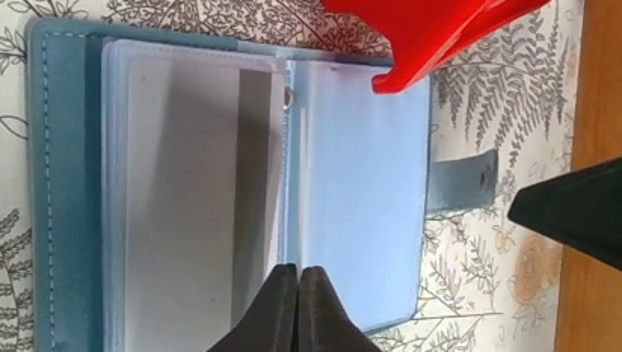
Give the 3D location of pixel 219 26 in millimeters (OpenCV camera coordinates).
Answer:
(-26, -43, 187)

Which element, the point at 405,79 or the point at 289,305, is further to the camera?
the point at 405,79

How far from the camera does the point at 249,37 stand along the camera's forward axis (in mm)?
196

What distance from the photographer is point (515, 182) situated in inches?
13.52

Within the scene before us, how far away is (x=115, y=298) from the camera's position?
155mm

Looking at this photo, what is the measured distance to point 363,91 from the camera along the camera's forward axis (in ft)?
0.722

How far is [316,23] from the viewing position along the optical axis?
217 millimetres

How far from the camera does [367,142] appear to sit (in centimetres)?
22.5

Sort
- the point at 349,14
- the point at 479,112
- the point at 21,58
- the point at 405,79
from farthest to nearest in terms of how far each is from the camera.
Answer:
the point at 479,112, the point at 349,14, the point at 405,79, the point at 21,58

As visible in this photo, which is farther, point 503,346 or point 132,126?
point 503,346

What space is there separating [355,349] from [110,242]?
80mm

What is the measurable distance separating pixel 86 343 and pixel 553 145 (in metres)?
0.298

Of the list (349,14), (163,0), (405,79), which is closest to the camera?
(163,0)

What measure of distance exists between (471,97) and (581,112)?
13.0cm

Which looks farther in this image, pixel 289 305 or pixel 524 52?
pixel 524 52

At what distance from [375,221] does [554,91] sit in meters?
0.189

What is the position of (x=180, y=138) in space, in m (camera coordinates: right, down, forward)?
(-0.033, -0.010, 0.165)

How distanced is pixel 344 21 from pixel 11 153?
123mm

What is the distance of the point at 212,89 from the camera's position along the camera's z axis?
17.1 centimetres

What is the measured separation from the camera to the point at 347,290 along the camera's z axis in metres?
0.227

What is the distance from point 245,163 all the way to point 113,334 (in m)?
0.058

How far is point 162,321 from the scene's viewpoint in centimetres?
16.6

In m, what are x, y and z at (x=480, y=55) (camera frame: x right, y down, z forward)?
(0.078, -0.056, 0.301)
